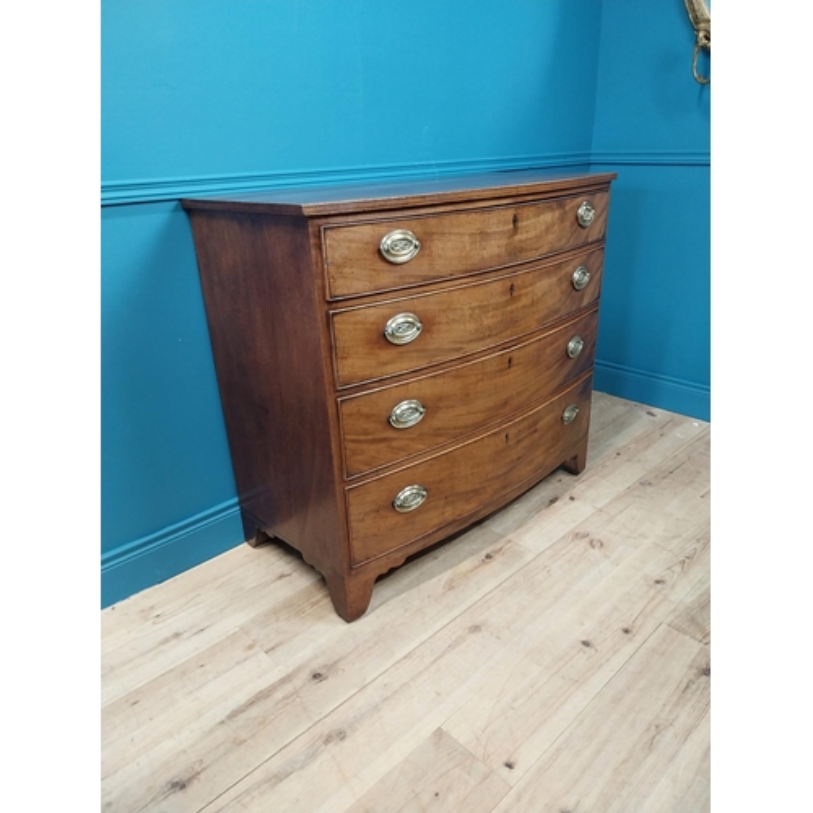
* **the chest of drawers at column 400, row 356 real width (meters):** 1.04
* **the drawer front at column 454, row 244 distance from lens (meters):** 1.97
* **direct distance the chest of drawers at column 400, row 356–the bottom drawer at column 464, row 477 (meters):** 0.46
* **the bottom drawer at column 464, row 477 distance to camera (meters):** 2.25
